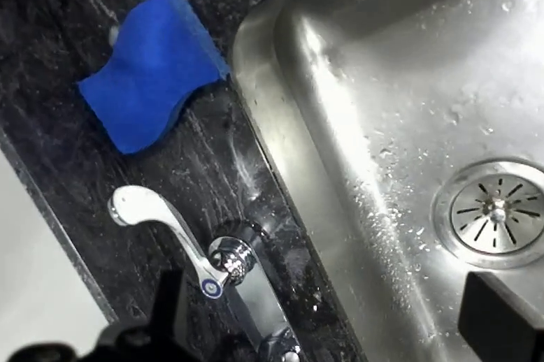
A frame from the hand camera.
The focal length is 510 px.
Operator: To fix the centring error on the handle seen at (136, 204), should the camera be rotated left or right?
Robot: Left.
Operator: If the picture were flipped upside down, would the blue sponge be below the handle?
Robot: Yes.
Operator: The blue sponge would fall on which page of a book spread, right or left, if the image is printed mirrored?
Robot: Right.
